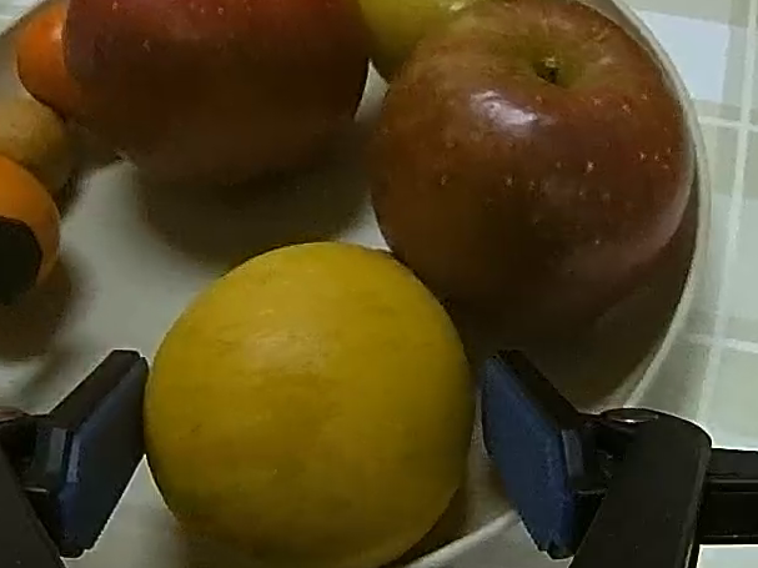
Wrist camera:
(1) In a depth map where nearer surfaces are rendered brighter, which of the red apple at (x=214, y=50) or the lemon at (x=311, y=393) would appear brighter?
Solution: The lemon
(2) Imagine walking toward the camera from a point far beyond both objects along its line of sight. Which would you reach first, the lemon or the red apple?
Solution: The red apple
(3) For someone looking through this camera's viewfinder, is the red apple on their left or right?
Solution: Left
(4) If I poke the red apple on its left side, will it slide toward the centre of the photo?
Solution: Yes
